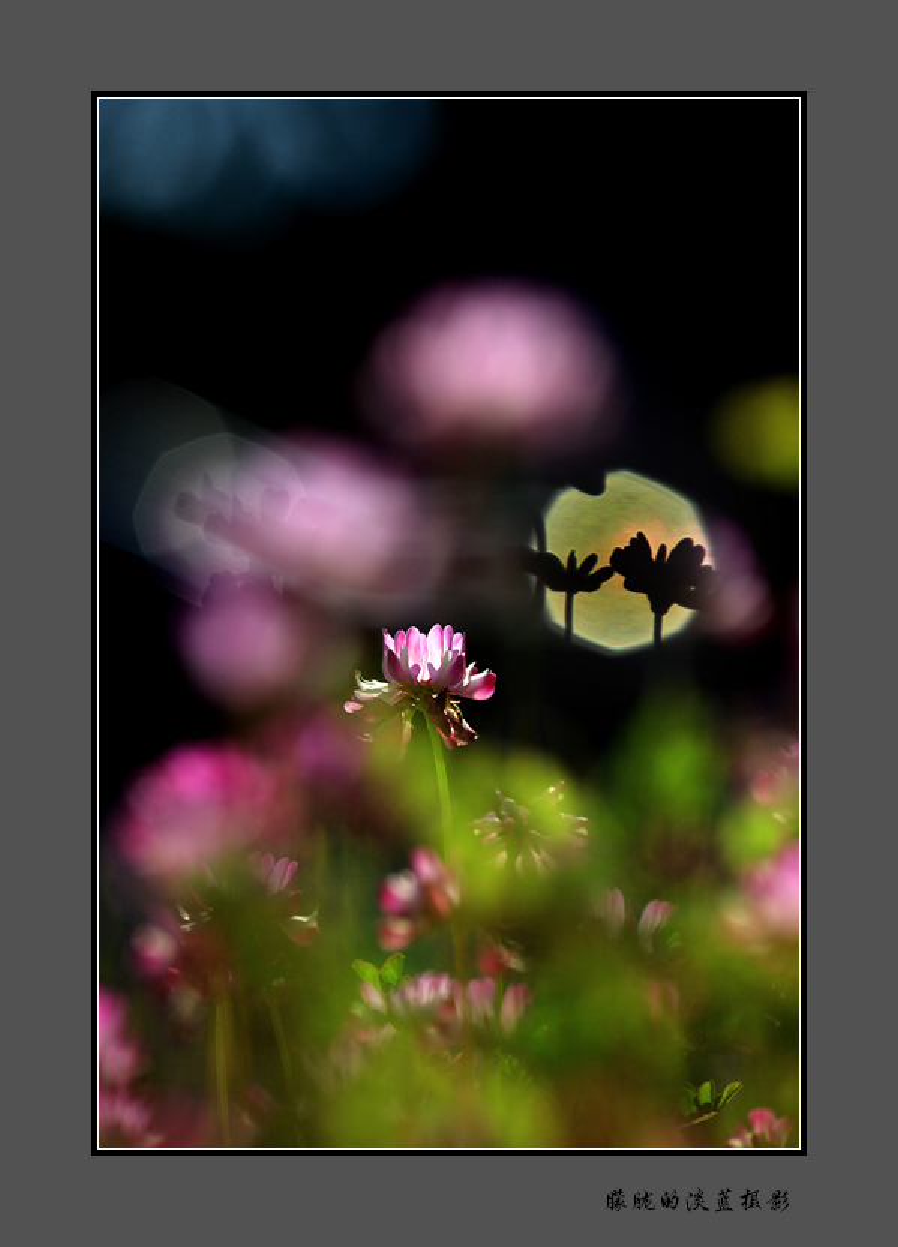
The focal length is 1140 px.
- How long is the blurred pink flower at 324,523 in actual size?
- Around 2.8 cm, longest side.
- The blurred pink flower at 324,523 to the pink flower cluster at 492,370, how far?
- That's roughly 2.4 cm.
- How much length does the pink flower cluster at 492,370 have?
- Best guess, 2.7 cm.
